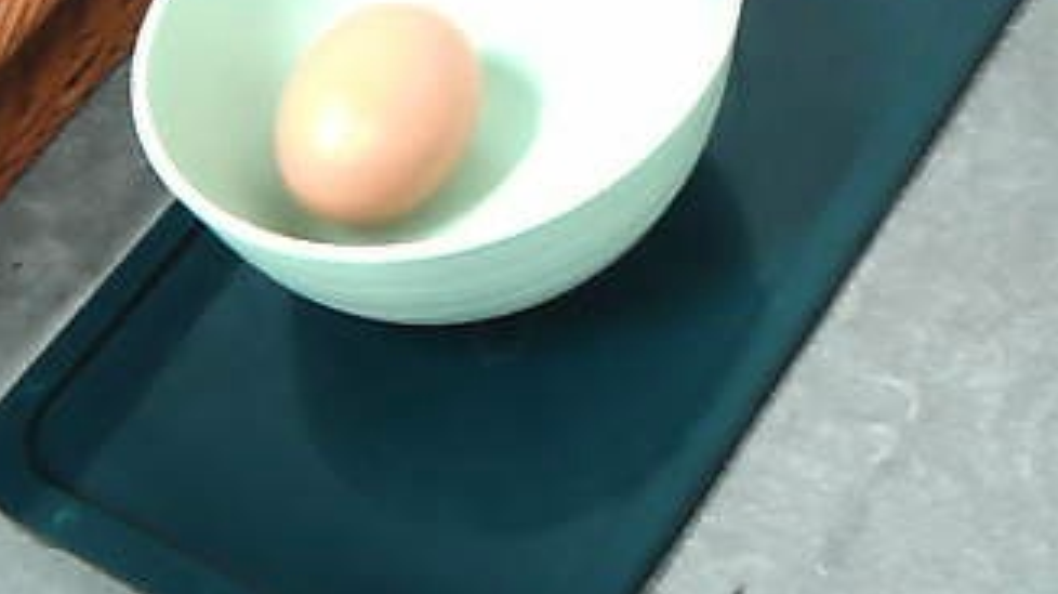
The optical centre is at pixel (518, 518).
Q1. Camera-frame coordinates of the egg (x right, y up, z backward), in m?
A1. (-0.030, 0.095, -0.327)

